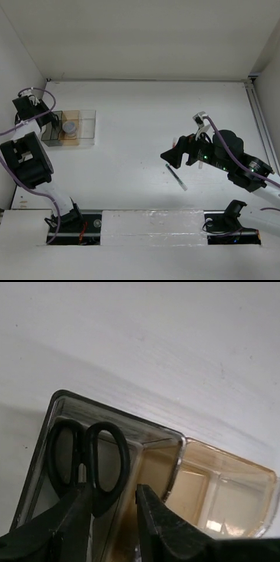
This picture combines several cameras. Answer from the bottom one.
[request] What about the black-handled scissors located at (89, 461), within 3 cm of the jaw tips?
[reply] no
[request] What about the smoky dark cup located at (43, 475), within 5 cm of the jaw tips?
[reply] no
